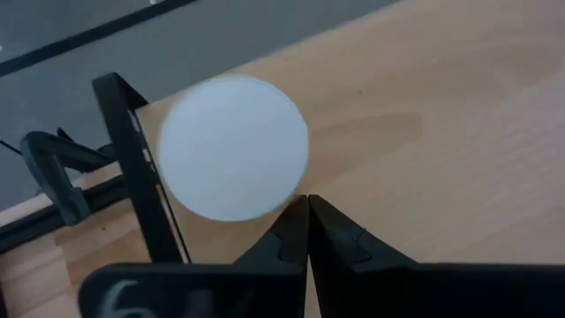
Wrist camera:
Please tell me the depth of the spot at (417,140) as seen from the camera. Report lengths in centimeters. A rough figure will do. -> Estimated at 15 cm.
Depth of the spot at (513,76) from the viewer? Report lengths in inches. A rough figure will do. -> 6 in from the camera.
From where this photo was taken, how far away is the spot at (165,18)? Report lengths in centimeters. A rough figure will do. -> About 123 cm.
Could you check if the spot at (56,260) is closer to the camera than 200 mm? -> no
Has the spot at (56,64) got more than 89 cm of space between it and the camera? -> yes
